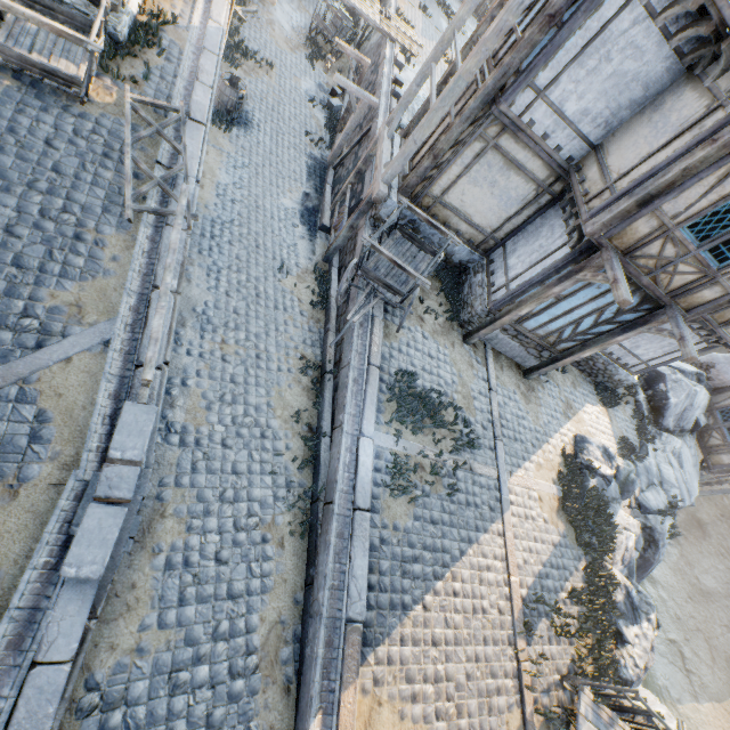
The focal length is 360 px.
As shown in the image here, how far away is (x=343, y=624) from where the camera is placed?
18.7ft

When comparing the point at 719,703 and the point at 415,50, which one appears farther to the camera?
the point at 719,703

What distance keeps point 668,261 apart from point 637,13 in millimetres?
4498

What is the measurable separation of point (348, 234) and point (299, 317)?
3.13m

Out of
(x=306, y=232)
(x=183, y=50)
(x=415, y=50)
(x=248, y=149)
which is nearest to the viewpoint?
(x=183, y=50)

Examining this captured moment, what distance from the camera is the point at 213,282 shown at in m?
9.18

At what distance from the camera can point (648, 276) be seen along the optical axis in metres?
8.07

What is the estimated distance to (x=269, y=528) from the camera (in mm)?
6664

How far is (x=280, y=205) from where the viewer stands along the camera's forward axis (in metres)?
12.6

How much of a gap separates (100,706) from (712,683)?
37963mm

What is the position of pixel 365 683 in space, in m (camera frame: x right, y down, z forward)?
(0.01, 4.91, 5.62)

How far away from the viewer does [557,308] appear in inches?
377

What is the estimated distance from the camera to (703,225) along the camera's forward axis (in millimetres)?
6984

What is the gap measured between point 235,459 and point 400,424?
3.46 meters

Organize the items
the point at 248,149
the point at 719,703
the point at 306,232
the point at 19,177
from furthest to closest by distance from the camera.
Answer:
the point at 719,703 → the point at 248,149 → the point at 306,232 → the point at 19,177

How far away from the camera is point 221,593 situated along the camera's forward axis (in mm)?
5758

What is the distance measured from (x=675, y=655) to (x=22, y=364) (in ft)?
125

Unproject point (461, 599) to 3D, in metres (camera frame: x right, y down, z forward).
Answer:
(1.88, 4.58, 7.13)

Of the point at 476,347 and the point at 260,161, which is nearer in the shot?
the point at 476,347

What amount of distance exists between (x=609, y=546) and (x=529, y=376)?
16.5 feet

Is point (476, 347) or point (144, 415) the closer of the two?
point (144, 415)

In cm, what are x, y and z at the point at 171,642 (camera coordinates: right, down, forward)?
(-273, 392, 515)

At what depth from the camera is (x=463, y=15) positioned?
8.67 metres
